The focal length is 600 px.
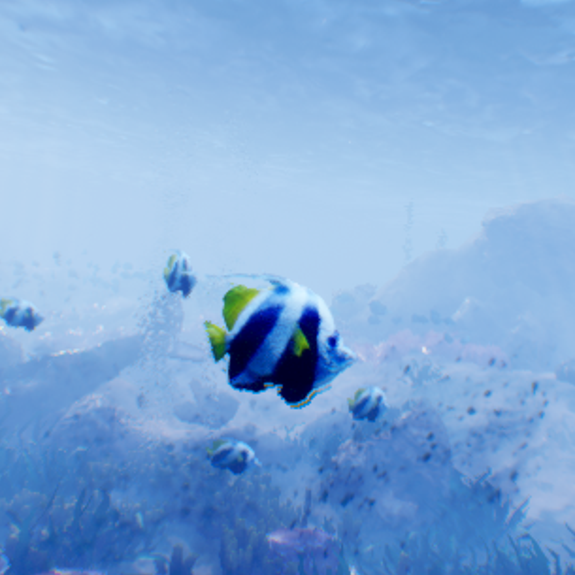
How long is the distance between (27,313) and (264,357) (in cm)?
663

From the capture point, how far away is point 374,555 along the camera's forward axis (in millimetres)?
11188

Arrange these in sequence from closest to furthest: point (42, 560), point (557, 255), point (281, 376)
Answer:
point (281, 376) → point (42, 560) → point (557, 255)

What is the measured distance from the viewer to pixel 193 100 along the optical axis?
30.6m

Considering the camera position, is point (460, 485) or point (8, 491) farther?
point (460, 485)

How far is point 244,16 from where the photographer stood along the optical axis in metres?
18.7

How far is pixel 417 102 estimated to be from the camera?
86.3 feet

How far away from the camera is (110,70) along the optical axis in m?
26.8

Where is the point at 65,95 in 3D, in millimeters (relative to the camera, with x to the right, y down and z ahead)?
(-12254, -10742, 32558)

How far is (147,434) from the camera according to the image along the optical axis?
47.9 feet

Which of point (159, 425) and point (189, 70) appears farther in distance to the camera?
point (189, 70)

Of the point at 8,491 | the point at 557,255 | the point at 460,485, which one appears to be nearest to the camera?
the point at 8,491

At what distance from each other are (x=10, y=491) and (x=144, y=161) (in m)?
46.7

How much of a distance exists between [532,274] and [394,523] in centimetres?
1680

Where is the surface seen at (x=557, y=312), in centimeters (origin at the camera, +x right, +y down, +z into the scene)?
(1155, 91, 2578)

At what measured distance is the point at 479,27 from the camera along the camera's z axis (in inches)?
689

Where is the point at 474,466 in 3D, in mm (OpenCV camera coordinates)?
(4576, 4249, 15278)

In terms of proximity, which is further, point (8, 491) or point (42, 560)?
point (8, 491)

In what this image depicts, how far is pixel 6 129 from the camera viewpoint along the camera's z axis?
45844 mm

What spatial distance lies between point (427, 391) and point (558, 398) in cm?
384

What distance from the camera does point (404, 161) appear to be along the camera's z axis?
4057cm

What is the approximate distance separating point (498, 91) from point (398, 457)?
1634cm

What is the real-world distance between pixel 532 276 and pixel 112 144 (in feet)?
113
